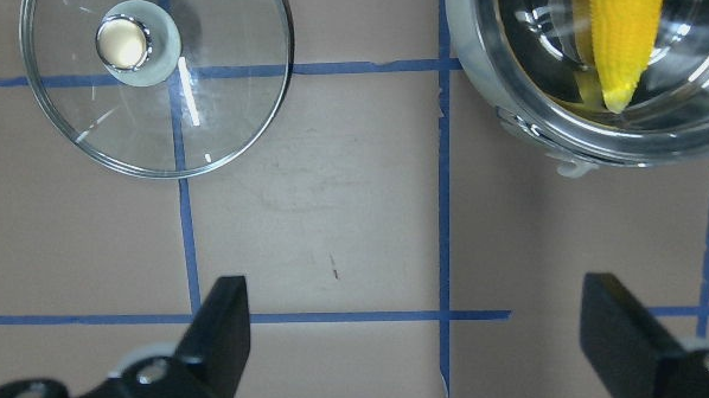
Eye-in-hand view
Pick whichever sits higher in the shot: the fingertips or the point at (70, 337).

The fingertips.

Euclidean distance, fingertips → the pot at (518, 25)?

Roughly 0.310 m.

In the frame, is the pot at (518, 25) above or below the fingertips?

Above.

